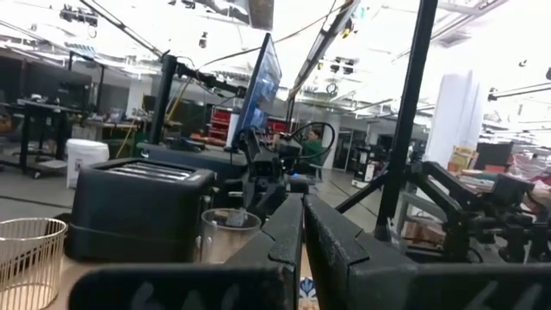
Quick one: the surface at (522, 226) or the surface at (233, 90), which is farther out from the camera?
surface at (233, 90)
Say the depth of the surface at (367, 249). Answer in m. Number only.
0.06
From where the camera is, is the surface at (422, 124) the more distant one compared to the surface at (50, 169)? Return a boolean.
True
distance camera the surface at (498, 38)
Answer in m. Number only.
3.59
